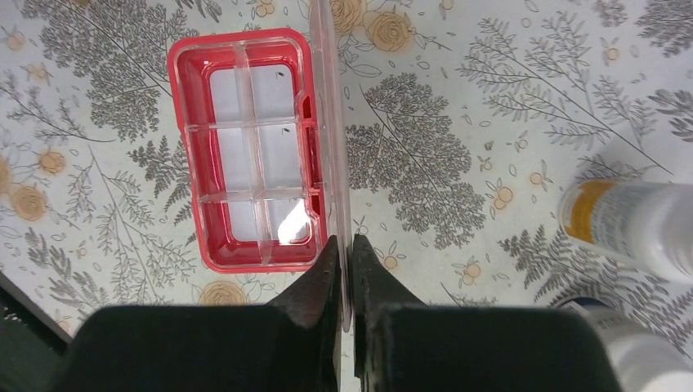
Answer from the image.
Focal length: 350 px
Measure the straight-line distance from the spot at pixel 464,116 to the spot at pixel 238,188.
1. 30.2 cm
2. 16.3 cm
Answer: 2. 16.3 cm
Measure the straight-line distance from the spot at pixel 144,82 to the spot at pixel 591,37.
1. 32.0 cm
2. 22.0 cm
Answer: 1. 32.0 cm
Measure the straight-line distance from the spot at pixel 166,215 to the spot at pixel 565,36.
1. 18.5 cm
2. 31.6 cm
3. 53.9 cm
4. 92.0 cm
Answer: 2. 31.6 cm
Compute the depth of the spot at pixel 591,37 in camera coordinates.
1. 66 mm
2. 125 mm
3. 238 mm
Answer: 3. 238 mm
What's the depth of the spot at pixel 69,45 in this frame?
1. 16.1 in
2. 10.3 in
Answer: 2. 10.3 in
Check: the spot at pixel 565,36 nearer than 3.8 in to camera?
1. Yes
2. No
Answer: 2. No
